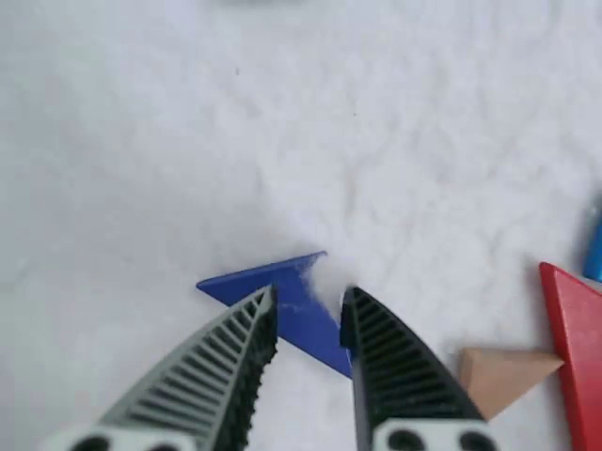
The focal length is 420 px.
**Depth estimate for the dark blue triangle at pixel (304, 324), please.**
15.5 centimeters

**Based on this photo, what's the distance between the dark blue triangle at pixel (304, 324) and the spot at pixel (200, 438)?**
8.0 centimeters

**Does the red triangle at pixel (576, 349) fall at a range of less than 30 centimeters from the camera?**
Yes

**Can you tell how far the spot at pixel (98, 261) is from the camera?**
15.6 centimeters

